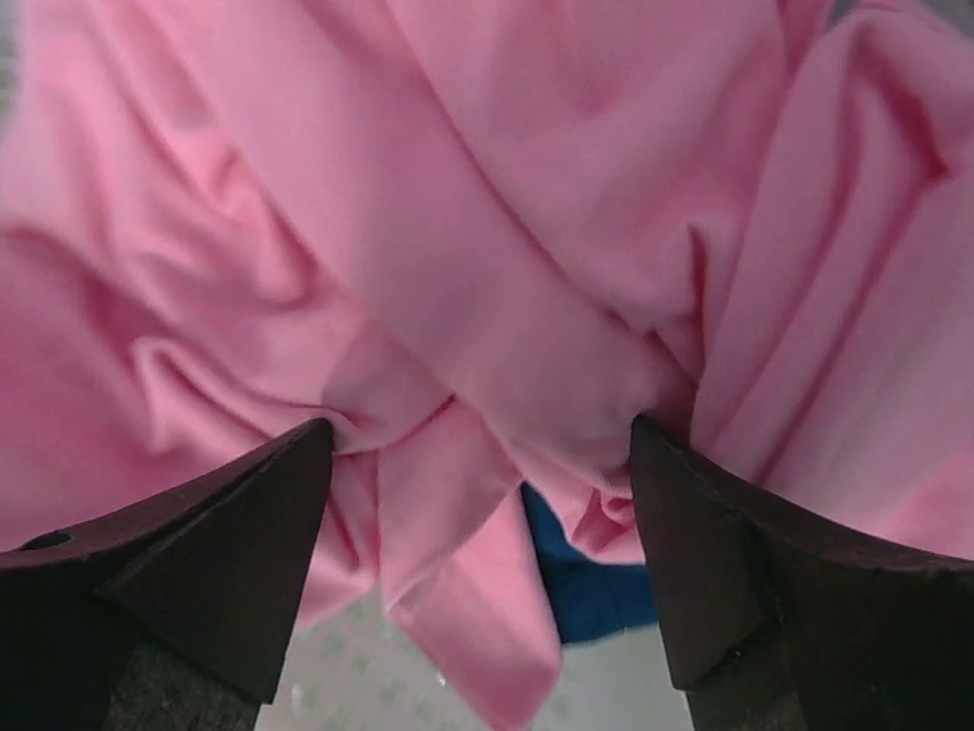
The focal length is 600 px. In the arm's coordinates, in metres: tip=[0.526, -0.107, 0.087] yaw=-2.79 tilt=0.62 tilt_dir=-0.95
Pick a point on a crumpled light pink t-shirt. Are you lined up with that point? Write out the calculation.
Crumpled light pink t-shirt: pixel (502, 229)
Spot straight below the gripper: (484, 427)
Error right in the image ~ 0.007 m
Error up in the image ~ 0.052 m
Image right, in the arm's axes = (cos(yaw), sin(yaw)) = (cos(-2.79), sin(-2.79)) = (-0.939, -0.344)
Image up, in the arm's axes = (-sin(yaw), cos(yaw)) = (0.344, -0.939)
Move = error right * image right + error up * image up = 0.007 * (-0.939, -0.344) + 0.052 * (0.344, -0.939) = (0.011, -0.051) m
Goal = tip + move = (0.526, -0.107) + (0.011, -0.051) = (0.537, -0.158) m
Distance to move = sqrt(0.011**2 + (-0.051)**2) = 0.052 m
Lined up (within 0.02 m)? 0.052 >= 0.02, so no
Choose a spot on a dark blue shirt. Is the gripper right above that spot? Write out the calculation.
Dark blue shirt: pixel (609, 587)
Spot straight below the gripper: (484, 427)
Error right in the image ~ 0.034 m
Error up in the image ~ -0.053 m
Image right, in the arm's axes = (cos(yaw), sin(yaw)) = (cos(-2.79), sin(-2.79)) = (-0.939, -0.344)
Image up, in the arm's axes = (-sin(yaw), cos(yaw)) = (0.344, -0.939)
Move = error right * image right + error up * image up = 0.034 * (-0.939, -0.344) + (-0.053) * (0.344, -0.939) = (-0.050, 0.038) m
Goal = tip + move = (0.526, -0.107) + (-0.050, 0.038) = (0.476, -0.069) m
Distance to move = sqrt((-0.050)**2 + 0.038**2) = 0.063 m
Lined up (within 0.02 m)? 0.063 >= 0.02, so no
